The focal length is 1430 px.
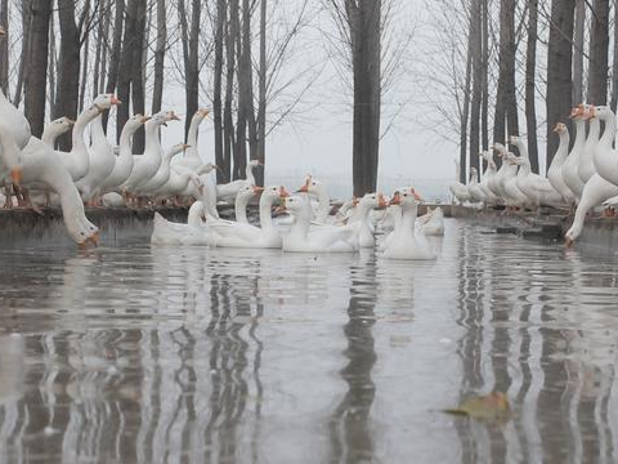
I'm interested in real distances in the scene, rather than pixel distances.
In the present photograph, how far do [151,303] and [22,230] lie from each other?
25.4 feet

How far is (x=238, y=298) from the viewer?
9587 mm

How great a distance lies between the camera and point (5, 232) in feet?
51.4

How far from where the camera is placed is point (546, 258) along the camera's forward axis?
15808 millimetres

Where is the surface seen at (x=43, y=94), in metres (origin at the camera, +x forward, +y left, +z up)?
(23.27, 4.33, 2.23)

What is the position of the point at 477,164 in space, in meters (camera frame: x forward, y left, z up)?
(51.61, -6.07, 2.44)

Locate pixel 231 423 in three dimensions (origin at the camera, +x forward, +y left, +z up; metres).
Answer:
(4.65, 0.25, -0.62)

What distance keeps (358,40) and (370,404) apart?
31.4 meters

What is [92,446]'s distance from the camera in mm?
4243

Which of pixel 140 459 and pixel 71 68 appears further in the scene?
pixel 71 68

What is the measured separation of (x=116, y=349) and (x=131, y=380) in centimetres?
95

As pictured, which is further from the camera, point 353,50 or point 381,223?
point 353,50

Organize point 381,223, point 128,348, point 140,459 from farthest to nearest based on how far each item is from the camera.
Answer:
point 381,223, point 128,348, point 140,459

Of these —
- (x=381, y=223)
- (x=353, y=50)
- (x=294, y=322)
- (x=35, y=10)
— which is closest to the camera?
(x=294, y=322)

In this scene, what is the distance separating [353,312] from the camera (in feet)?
28.2

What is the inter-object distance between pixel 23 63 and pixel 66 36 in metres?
14.7

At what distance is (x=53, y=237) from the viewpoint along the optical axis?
17.6 m

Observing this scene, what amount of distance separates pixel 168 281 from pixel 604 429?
272 inches

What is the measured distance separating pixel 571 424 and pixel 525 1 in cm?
3161

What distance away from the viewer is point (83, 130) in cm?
1897

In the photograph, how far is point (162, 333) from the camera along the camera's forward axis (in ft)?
23.7

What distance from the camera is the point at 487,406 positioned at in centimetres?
485
